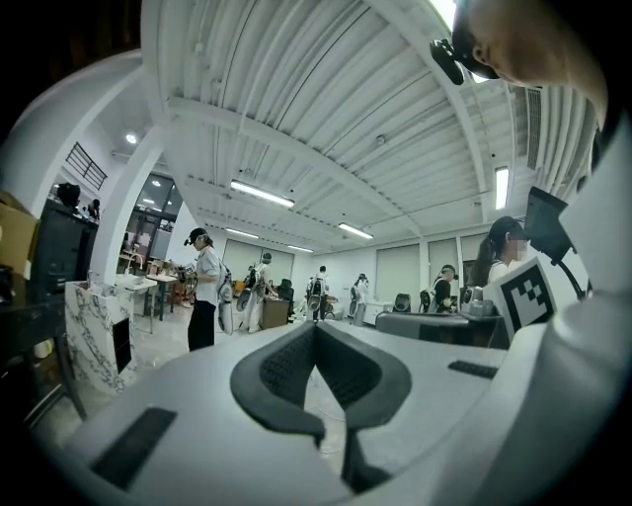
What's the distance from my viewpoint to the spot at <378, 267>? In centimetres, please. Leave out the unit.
462.7
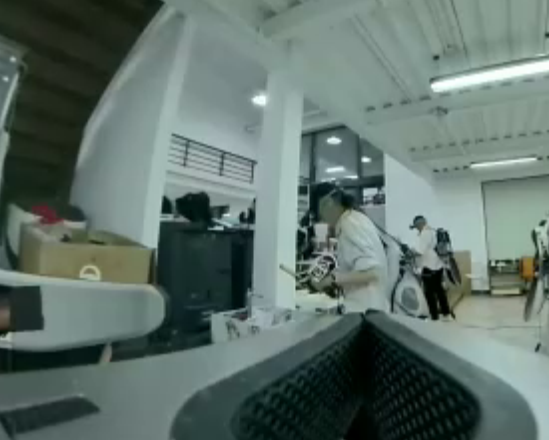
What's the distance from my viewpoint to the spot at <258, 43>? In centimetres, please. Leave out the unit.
203.4
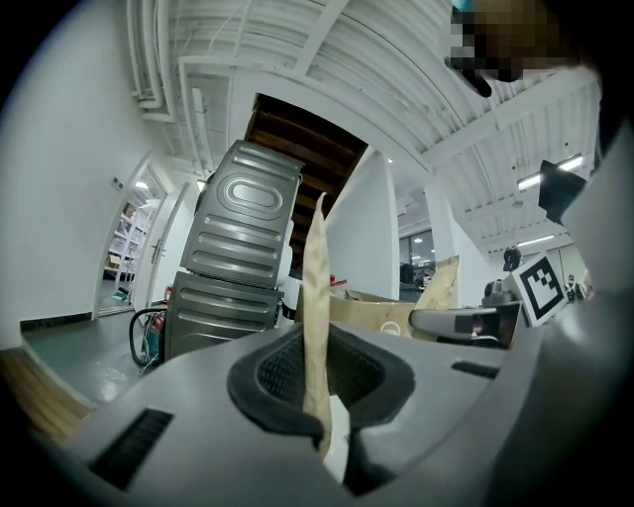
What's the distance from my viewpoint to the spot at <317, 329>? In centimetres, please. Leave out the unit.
9.2
